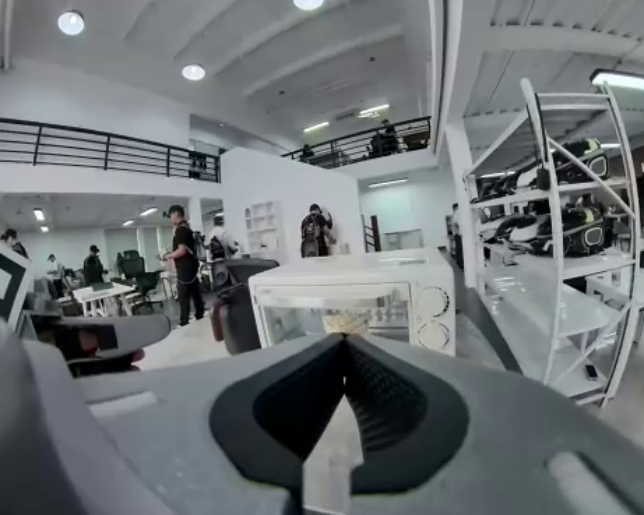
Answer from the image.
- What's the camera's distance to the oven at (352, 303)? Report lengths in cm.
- Close to 33.4 cm.
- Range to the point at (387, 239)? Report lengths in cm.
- It's about 543.7 cm away.
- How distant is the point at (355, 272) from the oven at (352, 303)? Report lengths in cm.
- Around 6.3 cm, point to point.
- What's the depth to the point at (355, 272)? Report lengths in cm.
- Depth: 37.6 cm.
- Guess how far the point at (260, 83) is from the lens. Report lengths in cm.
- That's 498.4 cm.
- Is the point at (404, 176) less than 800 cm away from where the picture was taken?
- Yes
